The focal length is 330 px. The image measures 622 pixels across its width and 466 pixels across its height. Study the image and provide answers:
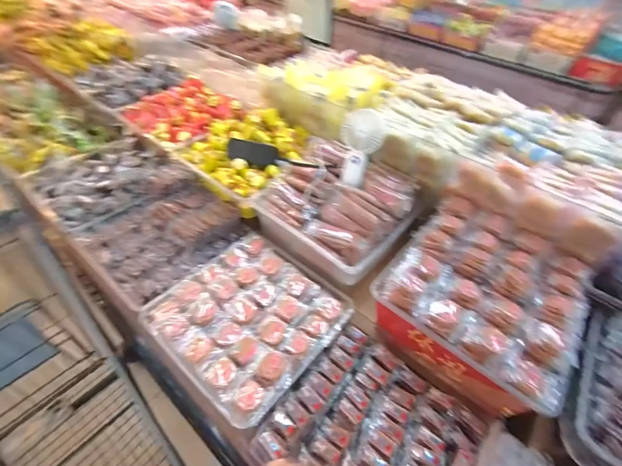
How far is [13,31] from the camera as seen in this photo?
1.415 meters

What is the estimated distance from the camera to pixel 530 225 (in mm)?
646

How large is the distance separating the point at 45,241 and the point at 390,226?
2.716 feet

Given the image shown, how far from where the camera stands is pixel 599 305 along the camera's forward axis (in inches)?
21.90

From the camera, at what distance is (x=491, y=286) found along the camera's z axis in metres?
0.572

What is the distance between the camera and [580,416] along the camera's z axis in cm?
45.2

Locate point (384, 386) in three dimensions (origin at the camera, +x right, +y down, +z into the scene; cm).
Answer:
(12.9, 26.9, 57.1)

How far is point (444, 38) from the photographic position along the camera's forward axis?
238.1 centimetres

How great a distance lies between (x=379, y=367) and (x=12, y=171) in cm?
106.8

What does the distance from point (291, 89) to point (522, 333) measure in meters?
0.754

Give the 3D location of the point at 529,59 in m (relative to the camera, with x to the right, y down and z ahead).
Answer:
(1.445, -1.148, 2.155)

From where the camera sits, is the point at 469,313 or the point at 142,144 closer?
the point at 469,313

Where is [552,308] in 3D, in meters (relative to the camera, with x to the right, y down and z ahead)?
(0.377, 0.119, 0.509)

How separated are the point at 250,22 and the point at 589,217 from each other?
1593mm

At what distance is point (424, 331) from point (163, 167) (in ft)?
2.309

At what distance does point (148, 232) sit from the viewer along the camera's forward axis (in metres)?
0.763

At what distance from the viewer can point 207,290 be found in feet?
2.045

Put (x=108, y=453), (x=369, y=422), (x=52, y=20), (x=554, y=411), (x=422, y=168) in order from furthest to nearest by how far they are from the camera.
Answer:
(x=52, y=20)
(x=108, y=453)
(x=422, y=168)
(x=369, y=422)
(x=554, y=411)

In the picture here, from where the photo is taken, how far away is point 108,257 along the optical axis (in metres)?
0.700

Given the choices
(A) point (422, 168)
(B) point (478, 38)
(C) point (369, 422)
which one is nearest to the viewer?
(C) point (369, 422)

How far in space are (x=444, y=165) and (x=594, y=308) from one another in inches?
14.23

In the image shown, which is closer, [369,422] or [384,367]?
[369,422]

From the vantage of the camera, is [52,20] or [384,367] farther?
[52,20]
